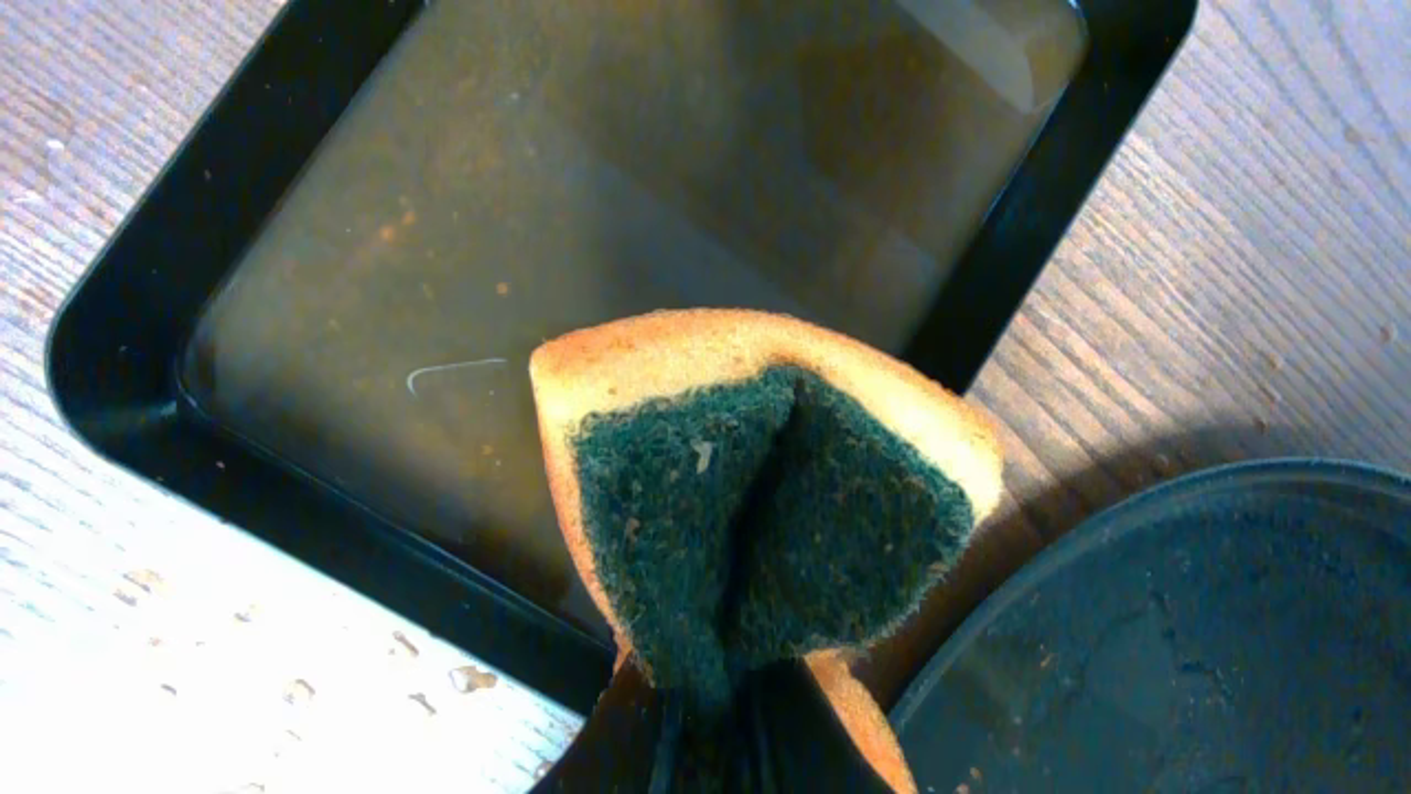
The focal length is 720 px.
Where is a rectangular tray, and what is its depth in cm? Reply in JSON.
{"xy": [124, 323], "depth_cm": 16.2}
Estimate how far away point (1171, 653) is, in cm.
25.9
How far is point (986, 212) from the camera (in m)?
0.234
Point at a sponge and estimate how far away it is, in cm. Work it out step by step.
Location: (777, 473)
Edge pixels: (686, 700), (796, 321)
Size in the image = sqrt((796 - 686)**2 + (700 - 321)**2) = 395 px
Actual size ~ 4.2 cm
Depth = focal length * actual size / size in the image = 720 * 4.2 / 395 = 7.7 cm
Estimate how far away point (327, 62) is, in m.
0.177
